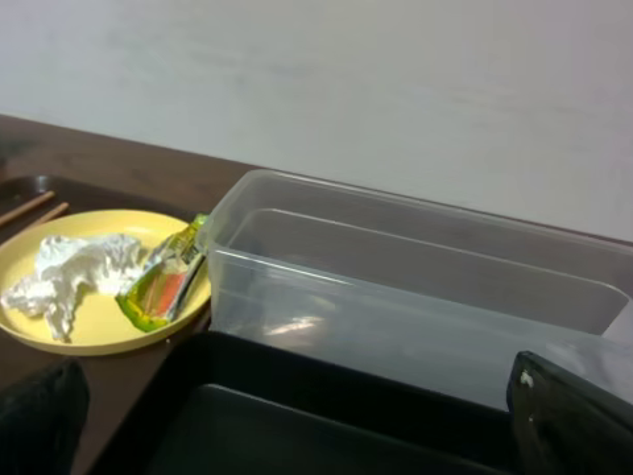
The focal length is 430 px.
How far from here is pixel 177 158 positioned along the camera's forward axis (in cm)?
60.8

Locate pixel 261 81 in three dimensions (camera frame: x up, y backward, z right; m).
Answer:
(0.210, -0.570, -0.074)

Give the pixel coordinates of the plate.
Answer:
[16, 317]

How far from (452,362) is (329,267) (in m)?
0.144

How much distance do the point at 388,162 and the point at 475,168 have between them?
112mm

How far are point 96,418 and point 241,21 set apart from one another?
0.483 meters

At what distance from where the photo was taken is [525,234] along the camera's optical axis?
0.342 metres

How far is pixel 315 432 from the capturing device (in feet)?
0.879

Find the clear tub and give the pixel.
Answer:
(425, 285)

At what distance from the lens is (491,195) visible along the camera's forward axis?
0.590m

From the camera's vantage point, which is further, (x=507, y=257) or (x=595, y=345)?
(x=507, y=257)

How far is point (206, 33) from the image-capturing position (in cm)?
55.2

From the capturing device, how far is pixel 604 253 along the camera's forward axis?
33.6 cm

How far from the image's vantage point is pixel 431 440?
0.268m

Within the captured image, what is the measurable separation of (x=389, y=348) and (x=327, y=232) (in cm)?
13.0

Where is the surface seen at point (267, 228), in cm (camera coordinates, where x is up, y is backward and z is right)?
(0.7, -35.6, -4.2)

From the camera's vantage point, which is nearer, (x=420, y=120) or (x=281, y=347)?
(x=281, y=347)

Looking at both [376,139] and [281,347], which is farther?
[376,139]

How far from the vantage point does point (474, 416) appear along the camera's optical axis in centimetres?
25.6
